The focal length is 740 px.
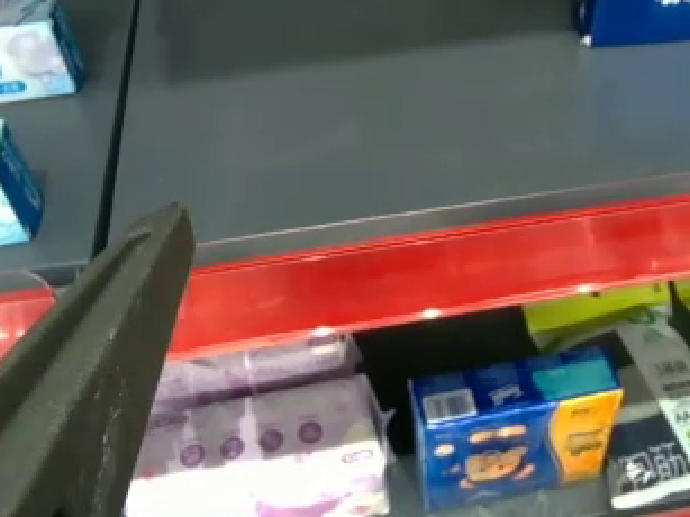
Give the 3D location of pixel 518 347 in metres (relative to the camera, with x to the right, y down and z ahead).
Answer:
(0.186, 0.094, 0.767)

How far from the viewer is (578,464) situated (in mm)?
628

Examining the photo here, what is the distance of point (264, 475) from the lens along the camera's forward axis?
1.976ft

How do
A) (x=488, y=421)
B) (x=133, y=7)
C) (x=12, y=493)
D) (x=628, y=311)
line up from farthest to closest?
(x=628, y=311), (x=488, y=421), (x=133, y=7), (x=12, y=493)

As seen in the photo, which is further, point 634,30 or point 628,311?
point 628,311

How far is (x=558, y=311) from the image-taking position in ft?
2.45

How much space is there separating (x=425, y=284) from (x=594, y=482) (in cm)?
42.3

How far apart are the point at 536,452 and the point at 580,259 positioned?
1.077ft

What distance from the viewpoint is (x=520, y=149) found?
1.102ft

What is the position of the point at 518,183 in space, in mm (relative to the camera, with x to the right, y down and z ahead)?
(77, -33, 319)

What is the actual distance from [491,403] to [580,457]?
0.403ft

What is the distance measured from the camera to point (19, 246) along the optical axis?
1.093 ft

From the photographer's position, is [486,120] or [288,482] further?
[288,482]

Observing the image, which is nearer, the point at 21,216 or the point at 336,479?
the point at 21,216

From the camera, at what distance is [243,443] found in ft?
2.04

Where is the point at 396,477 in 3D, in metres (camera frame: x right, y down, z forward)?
(0.050, 0.202, 0.679)

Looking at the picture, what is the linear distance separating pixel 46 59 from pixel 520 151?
9.80 inches

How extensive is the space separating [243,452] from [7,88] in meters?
0.34

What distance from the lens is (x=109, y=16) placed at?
470 mm

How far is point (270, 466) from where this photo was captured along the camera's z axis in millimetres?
602

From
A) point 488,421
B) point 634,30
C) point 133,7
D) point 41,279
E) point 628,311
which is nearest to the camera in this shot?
point 41,279

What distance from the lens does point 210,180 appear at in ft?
1.13

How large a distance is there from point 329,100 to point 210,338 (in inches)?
5.39
